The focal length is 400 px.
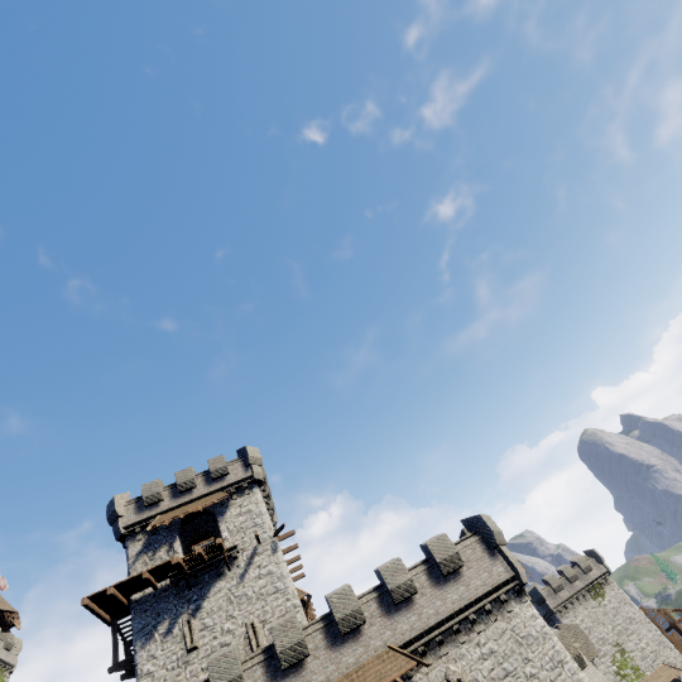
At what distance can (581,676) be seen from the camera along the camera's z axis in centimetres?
1739

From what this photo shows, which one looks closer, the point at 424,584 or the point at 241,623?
the point at 424,584

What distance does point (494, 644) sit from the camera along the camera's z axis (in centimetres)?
1842

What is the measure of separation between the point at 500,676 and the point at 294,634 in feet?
31.9

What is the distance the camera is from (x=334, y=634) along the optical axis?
736 inches

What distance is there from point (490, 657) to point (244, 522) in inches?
718

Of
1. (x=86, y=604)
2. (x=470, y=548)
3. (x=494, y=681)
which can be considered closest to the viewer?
(x=494, y=681)

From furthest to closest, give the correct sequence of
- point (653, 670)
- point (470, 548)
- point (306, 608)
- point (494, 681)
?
1. point (653, 670)
2. point (306, 608)
3. point (470, 548)
4. point (494, 681)

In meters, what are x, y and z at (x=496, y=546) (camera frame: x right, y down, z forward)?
(8.72, 11.98, 21.58)

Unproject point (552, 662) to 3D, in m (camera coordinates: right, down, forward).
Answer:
(9.98, 15.59, 17.79)

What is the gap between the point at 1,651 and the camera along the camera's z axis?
49.7 metres

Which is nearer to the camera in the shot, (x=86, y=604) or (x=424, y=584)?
(x=424, y=584)

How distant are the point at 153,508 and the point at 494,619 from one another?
2434cm

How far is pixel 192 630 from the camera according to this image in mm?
23730

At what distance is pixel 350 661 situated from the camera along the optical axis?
17837 mm

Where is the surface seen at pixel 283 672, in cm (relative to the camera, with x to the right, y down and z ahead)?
(-263, 1567, 1761)

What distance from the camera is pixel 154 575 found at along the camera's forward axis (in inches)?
1001

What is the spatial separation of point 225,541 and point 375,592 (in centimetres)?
1286

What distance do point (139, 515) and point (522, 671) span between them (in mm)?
26306

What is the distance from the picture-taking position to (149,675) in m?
22.2

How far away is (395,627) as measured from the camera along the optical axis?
61.8 feet

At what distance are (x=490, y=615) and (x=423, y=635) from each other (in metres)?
3.66

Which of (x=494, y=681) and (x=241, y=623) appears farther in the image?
(x=241, y=623)
